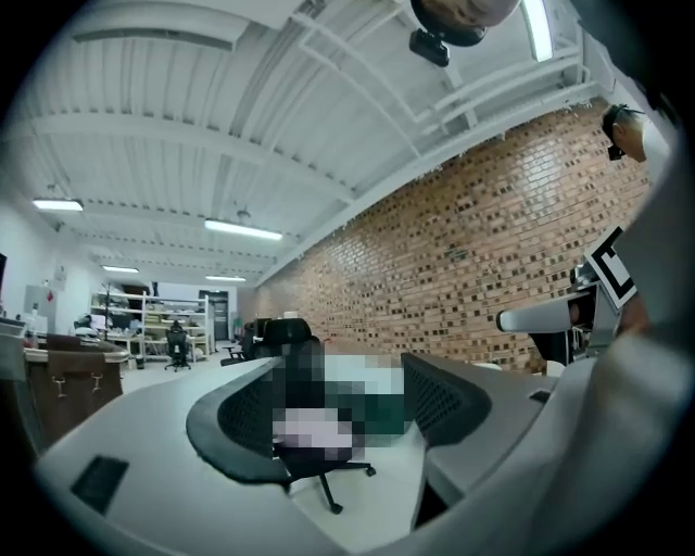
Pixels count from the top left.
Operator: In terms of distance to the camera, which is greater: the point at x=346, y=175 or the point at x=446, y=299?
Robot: The point at x=346, y=175.
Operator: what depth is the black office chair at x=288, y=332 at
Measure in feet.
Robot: 4 feet.
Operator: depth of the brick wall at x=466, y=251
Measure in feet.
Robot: 4 feet.
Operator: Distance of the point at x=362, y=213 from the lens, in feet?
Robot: 7 feet.
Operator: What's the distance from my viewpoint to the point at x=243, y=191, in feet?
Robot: 7 feet.
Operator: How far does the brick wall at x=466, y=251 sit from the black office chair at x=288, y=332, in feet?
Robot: 5 feet.
